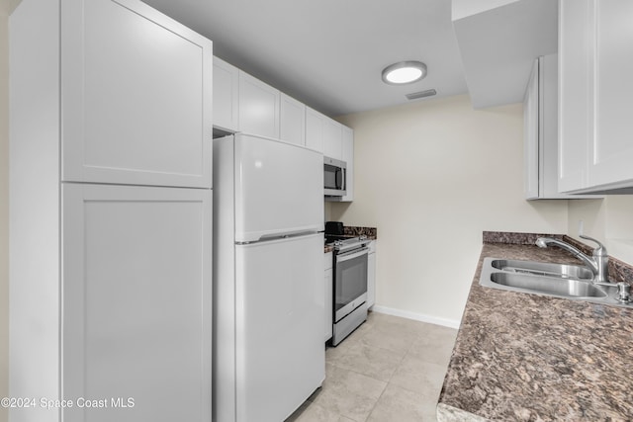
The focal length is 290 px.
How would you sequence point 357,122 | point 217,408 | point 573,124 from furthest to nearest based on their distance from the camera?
point 357,122, point 217,408, point 573,124

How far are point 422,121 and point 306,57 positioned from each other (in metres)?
1.58

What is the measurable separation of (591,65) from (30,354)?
2.10 m

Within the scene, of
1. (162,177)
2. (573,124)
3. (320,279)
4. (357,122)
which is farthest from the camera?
(357,122)

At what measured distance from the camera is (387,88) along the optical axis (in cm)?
282

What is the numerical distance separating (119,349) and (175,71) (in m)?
1.16

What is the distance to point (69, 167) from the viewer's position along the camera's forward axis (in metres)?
0.96

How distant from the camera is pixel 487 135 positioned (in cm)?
287

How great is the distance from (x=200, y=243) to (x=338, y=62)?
5.89 feet

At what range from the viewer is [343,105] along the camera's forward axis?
3.31 m

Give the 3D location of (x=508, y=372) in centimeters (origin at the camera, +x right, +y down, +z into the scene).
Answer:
(43, 36, 65)

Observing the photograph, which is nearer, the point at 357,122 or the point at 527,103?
the point at 527,103

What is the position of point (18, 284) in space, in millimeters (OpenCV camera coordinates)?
(-1233, 303, 1198)

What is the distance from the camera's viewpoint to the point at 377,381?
2.14 m

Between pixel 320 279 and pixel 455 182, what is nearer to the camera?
pixel 320 279

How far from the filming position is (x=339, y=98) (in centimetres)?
309

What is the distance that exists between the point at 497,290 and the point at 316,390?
143 centimetres

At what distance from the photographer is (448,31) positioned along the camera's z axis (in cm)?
189

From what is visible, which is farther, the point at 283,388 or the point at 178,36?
the point at 283,388

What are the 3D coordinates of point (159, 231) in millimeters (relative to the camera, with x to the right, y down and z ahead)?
(-657, 87, 1215)

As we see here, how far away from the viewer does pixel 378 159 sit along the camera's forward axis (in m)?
3.47

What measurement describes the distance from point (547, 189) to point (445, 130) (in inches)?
56.5

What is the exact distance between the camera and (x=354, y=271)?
2.95 m
